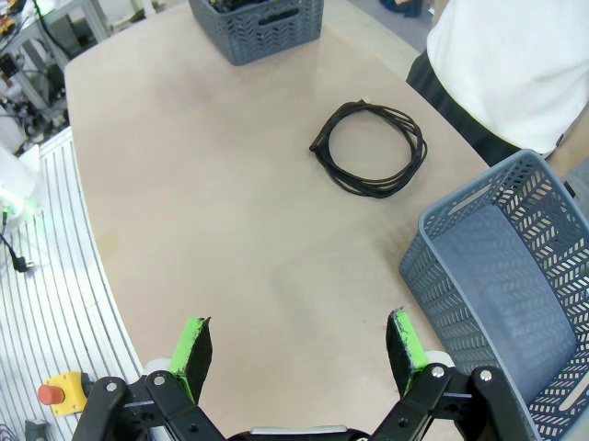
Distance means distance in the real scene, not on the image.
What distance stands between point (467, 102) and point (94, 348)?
2.689 feet

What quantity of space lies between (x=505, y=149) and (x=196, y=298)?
59.4cm

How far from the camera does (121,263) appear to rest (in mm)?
436

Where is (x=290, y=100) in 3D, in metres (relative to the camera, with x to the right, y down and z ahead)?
(-0.008, -0.217, 0.542)

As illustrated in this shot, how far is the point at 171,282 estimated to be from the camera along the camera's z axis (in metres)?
0.422

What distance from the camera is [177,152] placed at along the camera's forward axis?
1.665ft

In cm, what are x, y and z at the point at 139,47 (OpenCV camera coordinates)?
(-36.5, -42.3, 64.4)

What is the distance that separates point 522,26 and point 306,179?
1.362ft

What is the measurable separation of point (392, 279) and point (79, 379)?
21.76 inches

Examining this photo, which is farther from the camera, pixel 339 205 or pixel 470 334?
pixel 339 205

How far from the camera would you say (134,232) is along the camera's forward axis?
1.487 ft

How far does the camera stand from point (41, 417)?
449mm

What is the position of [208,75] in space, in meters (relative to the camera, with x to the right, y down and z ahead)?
(-0.165, -0.291, 0.580)

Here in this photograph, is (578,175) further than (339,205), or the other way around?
(578,175)

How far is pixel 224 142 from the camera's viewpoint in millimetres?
510

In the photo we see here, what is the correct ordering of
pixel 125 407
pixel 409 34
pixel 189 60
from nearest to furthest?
pixel 125 407 → pixel 189 60 → pixel 409 34

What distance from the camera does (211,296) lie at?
0.413m

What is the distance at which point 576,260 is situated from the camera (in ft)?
1.079

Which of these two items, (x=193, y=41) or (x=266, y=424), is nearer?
(x=266, y=424)

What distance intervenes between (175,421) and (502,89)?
598 millimetres

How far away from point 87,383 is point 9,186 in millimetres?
502

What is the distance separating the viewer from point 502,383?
3.15 inches

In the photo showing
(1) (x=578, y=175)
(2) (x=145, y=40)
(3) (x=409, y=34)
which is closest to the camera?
(2) (x=145, y=40)
